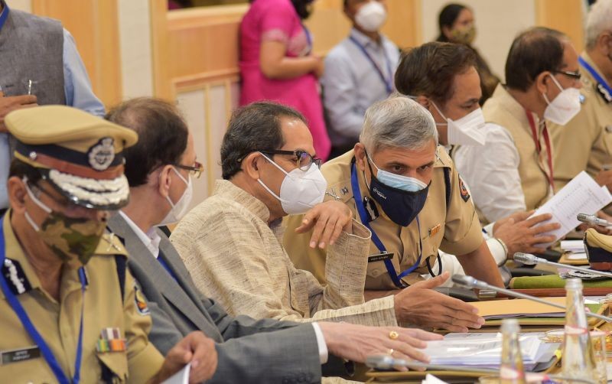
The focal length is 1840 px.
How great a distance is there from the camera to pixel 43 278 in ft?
11.5

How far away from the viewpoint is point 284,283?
4963 millimetres

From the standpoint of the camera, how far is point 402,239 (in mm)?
5654

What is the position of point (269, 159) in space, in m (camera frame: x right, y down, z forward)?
(-0.10, -0.09, 5.05)

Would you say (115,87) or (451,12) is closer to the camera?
(115,87)

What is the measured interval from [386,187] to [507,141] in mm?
2189

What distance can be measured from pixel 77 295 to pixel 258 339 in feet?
2.39

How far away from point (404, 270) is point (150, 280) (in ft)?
6.06

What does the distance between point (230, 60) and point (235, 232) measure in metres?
6.97

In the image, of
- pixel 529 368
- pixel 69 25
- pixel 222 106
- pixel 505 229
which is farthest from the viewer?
pixel 222 106

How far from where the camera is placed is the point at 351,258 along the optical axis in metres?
5.11

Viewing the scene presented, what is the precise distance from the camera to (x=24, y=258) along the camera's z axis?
344 cm

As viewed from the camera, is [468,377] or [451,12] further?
[451,12]

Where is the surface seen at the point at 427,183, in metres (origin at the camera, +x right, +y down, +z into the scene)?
(0.36, -0.03, 5.44)

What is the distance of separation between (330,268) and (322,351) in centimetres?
92

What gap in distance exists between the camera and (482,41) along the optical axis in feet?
50.4

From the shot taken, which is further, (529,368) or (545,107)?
(545,107)

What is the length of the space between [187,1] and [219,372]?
8.62 metres

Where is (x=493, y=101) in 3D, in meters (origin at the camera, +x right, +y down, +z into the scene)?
(0.80, -0.39, 7.84)

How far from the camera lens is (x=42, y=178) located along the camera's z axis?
3.31 meters

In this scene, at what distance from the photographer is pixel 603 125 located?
27.4 ft

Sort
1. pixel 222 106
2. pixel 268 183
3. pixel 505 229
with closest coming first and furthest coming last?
pixel 268 183 < pixel 505 229 < pixel 222 106

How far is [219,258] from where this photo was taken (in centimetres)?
469
